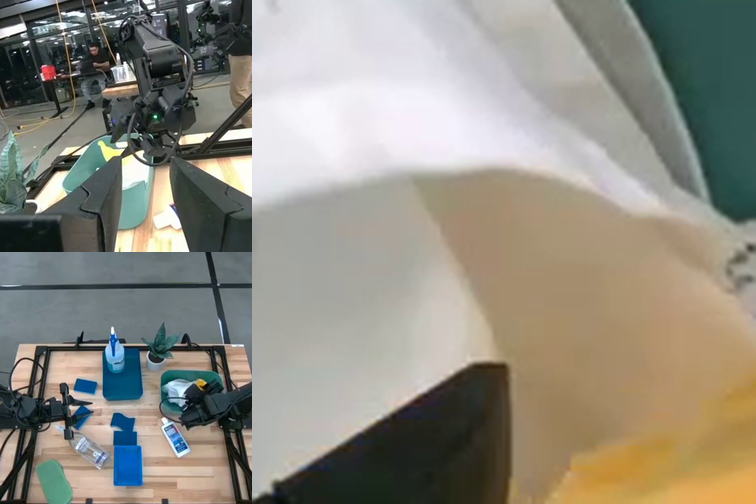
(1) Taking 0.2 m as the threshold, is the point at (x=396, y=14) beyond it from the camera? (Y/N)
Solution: N.
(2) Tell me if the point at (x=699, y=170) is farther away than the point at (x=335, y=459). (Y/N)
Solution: Y.
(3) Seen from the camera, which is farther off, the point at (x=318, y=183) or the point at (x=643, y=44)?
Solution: The point at (x=643, y=44).
